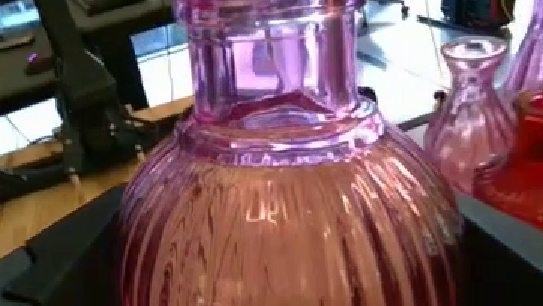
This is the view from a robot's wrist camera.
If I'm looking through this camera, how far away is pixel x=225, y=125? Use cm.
Its depth is about 6.9cm.

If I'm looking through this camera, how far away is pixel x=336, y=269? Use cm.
Its depth is about 6.2cm.

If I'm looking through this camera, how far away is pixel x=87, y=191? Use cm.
Its depth is about 72.4cm.

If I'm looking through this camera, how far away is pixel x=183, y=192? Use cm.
Its depth is about 6.8cm.

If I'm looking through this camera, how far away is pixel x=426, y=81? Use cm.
Its depth is about 280.6cm.

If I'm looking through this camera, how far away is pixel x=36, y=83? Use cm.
Its depth is about 102.6cm.

